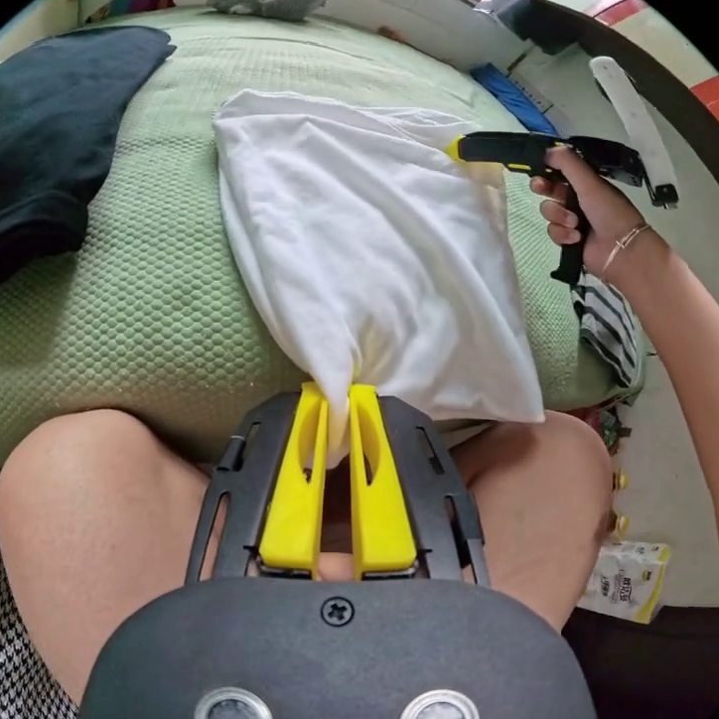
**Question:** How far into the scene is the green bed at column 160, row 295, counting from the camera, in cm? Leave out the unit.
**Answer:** 15.0

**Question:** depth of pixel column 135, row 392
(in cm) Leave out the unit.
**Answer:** 14.2

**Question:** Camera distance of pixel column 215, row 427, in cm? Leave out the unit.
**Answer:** 17.3

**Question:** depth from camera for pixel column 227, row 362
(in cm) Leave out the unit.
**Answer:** 16.5

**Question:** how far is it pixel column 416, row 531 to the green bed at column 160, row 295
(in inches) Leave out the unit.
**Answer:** 7.4

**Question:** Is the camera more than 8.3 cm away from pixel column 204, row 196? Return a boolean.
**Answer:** true

